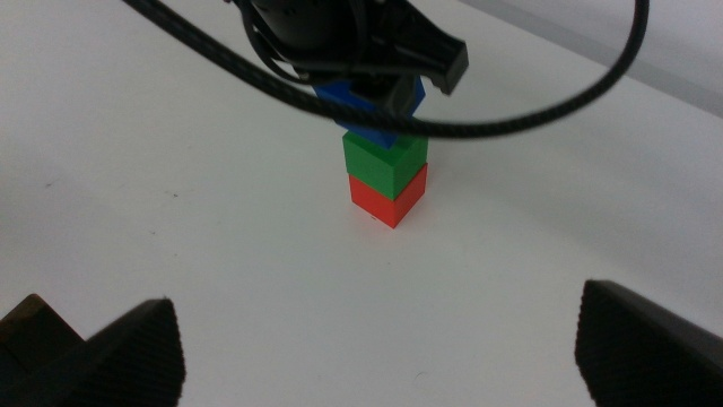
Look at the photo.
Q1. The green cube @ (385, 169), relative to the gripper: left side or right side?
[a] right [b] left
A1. [a] right

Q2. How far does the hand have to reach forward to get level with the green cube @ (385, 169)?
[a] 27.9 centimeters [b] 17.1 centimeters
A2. [a] 27.9 centimeters

